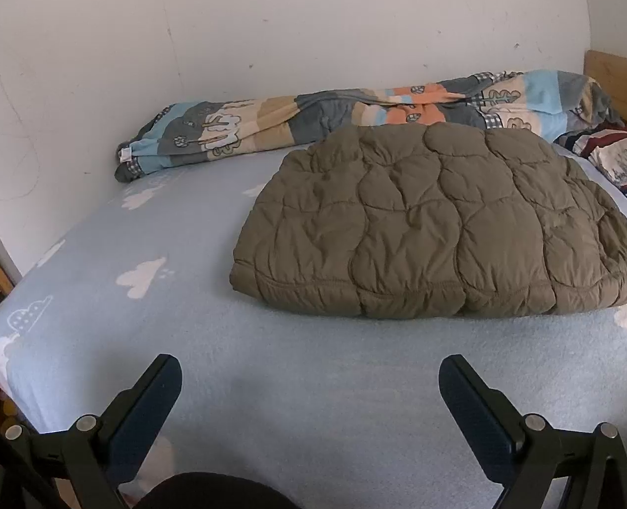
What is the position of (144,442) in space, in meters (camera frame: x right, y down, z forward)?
(-0.053, 0.058, 0.072)

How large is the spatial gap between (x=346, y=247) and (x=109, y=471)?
26.1cm

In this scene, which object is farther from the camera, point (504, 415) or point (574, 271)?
point (574, 271)

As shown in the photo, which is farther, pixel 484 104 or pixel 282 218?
pixel 484 104

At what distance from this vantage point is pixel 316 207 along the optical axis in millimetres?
335

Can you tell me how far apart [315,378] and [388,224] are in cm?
16.1

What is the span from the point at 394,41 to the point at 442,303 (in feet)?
3.882

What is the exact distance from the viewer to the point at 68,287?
0.448m

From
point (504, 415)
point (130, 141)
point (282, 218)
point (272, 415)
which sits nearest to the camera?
point (504, 415)

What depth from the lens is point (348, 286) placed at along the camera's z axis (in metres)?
0.275

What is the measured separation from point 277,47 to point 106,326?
1.212 metres

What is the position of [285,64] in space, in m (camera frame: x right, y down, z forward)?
(-0.116, -0.805, 1.113)

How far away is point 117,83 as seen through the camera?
0.815 m

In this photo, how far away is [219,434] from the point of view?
22.8 centimetres

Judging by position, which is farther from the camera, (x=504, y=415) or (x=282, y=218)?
(x=282, y=218)

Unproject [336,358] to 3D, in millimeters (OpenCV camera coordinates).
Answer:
(22, 98, 277)

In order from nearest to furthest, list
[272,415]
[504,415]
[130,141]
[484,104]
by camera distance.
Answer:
1. [504,415]
2. [272,415]
3. [484,104]
4. [130,141]

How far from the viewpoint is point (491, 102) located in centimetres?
72.7

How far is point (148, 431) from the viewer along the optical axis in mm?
76

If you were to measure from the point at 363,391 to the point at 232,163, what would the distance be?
2.372 feet

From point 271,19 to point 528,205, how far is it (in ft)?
4.064

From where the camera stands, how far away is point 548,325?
248mm

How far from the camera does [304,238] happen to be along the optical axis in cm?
30.7
